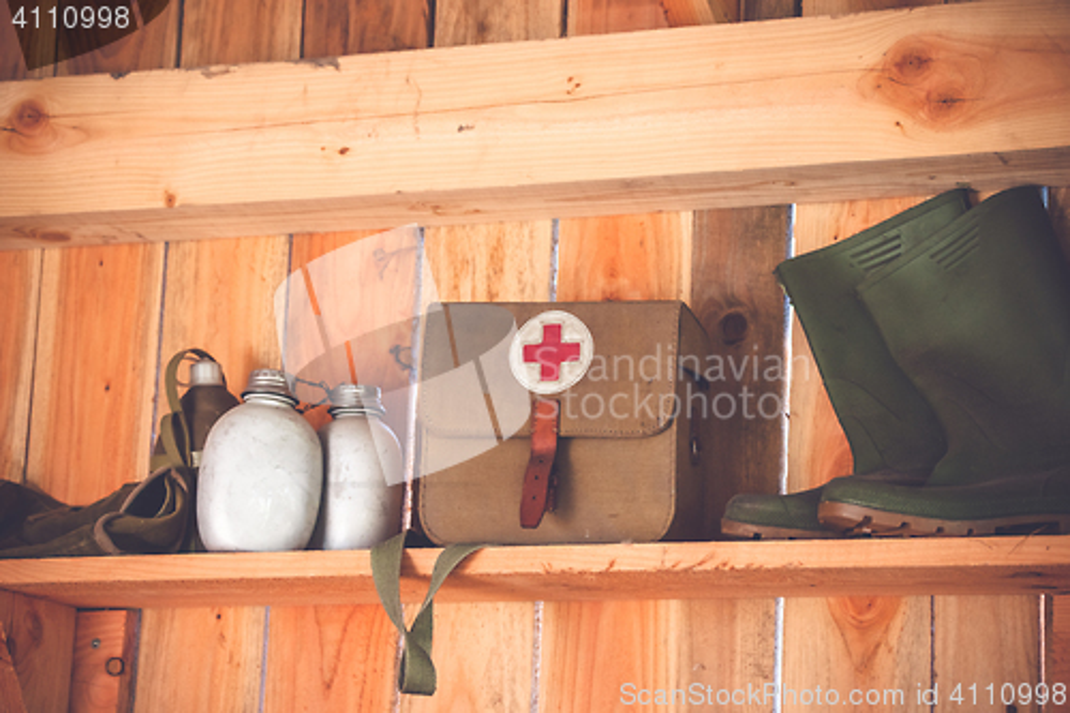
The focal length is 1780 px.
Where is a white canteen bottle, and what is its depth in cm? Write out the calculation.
Position in the image: (260, 474)
Edges: (249, 551), (274, 371)
Span in the image = √((274 - 249)² + (551 - 371)²) = 182 px
Actual span ≈ 19.3 cm
Distance from the camera = focal length · actual span / span in the image = 1780 · 19.3 / 182 = 188.8 cm
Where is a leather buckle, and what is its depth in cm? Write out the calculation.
Position in the image: (540, 463)
Edges: (531, 527), (546, 399)
Span in the image = √((546 - 531)² + (527 - 399)²) = 129 px
Actual span ≈ 13.4 cm
Distance from the camera = focal length · actual span / span in the image = 1780 · 13.4 / 129 = 184.9 cm
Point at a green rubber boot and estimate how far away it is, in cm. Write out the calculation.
Position in the image: (854, 371)
Edges: (816, 534), (893, 217)
Span in the image = √((893 - 816)² + (534 - 217)²) = 326 px
Actual span ≈ 35.4 cm
Distance from the camera = focal length · actual span / span in the image = 1780 · 35.4 / 326 = 193.3 cm
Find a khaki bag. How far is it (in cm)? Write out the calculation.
Position in the image: (563, 422)
Edges: (418, 431), (711, 418)
Span in the image = √((711 - 418)² + (431 - 418)²) = 293 px
Actual span ≈ 31.0 cm
Distance from the camera = focal length · actual span / span in the image = 1780 · 31.0 / 293 = 188.3 cm
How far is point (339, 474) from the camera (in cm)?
193.8
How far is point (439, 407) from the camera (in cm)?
191.0
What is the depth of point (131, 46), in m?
2.341
